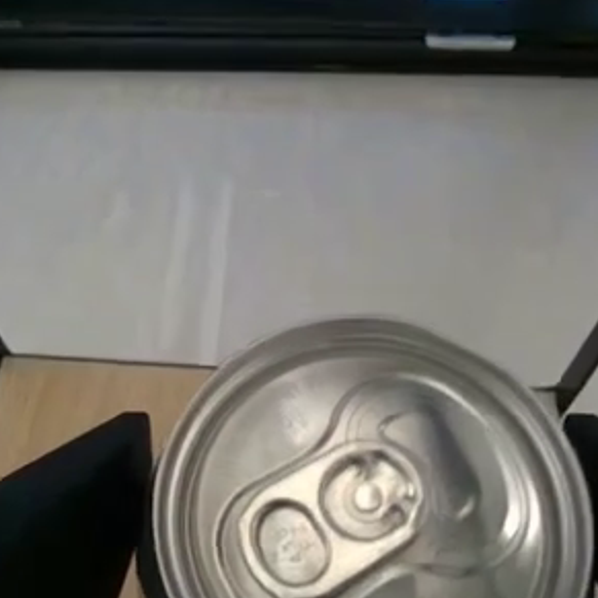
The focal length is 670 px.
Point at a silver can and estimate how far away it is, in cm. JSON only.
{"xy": [368, 551], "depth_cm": 8.1}
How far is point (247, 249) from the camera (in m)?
0.315
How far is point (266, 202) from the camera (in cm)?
33.1
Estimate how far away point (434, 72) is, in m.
0.379
